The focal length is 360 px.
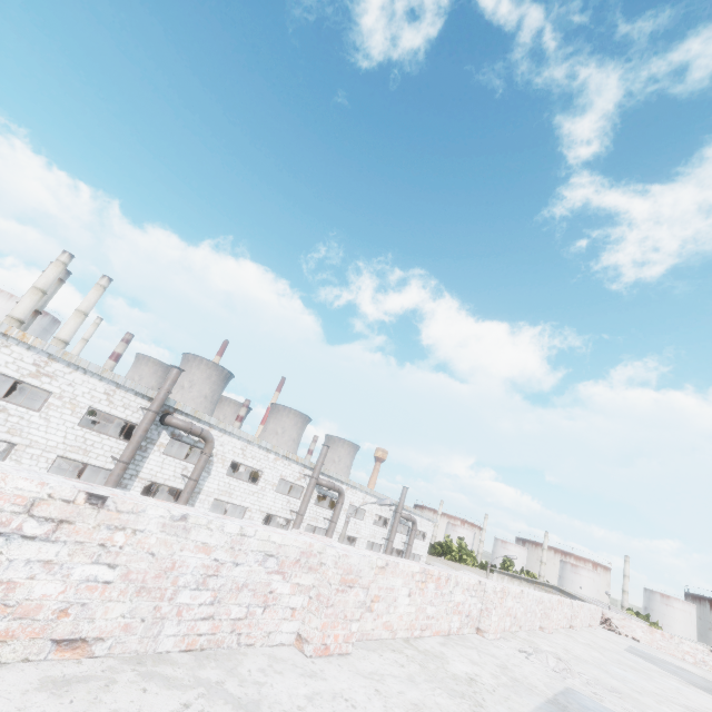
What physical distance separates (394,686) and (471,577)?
11.4ft

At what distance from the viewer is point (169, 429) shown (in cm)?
2084

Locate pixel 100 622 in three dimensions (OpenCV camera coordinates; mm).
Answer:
(-1437, 1500, 2004)

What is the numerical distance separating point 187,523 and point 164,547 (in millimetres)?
179

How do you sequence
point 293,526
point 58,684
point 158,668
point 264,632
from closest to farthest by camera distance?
point 58,684 < point 158,668 < point 264,632 < point 293,526

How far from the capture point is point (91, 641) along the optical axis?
1973mm

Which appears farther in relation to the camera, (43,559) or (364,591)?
(364,591)

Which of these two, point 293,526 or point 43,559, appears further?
point 293,526

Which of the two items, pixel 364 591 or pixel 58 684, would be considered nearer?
pixel 58 684

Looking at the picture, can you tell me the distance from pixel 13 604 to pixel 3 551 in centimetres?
28

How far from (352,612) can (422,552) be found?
45261 millimetres

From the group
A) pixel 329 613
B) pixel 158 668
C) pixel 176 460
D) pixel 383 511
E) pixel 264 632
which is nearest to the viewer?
pixel 158 668

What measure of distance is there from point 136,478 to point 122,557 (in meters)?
21.2

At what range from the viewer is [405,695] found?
290 cm

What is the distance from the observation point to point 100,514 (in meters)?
2.00

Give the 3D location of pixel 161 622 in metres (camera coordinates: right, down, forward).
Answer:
(-1.22, 1.68, 2.25)

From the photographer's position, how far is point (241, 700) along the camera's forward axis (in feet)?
6.86

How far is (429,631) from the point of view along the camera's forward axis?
4.81m

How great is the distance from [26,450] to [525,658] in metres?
20.6

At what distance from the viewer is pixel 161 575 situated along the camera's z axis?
225 cm

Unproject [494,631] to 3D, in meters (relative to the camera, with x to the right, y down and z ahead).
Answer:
(2.37, 4.71, 6.09)

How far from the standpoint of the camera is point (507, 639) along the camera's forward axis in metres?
6.53

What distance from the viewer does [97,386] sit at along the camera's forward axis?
18188mm
